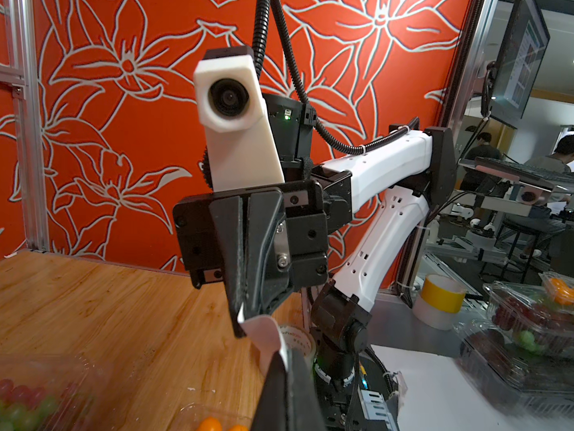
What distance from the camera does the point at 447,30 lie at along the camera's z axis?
628mm

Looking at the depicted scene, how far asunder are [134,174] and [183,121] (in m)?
0.19

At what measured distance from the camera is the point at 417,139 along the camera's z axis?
0.41 meters

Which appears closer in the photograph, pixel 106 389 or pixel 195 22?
pixel 106 389

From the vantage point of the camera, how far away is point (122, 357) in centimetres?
44.0

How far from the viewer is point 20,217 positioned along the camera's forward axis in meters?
0.69

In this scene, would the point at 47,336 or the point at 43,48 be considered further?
the point at 43,48

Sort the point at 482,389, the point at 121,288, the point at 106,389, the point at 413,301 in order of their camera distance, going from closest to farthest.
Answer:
the point at 106,389
the point at 482,389
the point at 121,288
the point at 413,301

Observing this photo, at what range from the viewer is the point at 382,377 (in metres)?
0.49

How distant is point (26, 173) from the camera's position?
0.68 metres

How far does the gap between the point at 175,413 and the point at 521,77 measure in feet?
2.89

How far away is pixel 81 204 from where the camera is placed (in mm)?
730

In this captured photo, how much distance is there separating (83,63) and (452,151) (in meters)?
0.82

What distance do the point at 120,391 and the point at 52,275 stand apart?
1.233 feet

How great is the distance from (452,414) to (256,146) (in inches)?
20.82

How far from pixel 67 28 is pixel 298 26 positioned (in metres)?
0.54

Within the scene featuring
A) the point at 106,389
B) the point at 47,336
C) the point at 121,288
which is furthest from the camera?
the point at 121,288

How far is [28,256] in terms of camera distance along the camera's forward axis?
0.66 meters

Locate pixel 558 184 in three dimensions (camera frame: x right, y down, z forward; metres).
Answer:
(0.501, -0.055, 0.503)

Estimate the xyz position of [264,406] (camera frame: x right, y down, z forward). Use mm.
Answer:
(-6, 45, 69)

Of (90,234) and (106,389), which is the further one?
(90,234)

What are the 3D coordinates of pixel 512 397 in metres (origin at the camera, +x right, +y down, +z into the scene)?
(0.368, 0.279, 0.452)

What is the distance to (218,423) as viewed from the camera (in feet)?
1.12
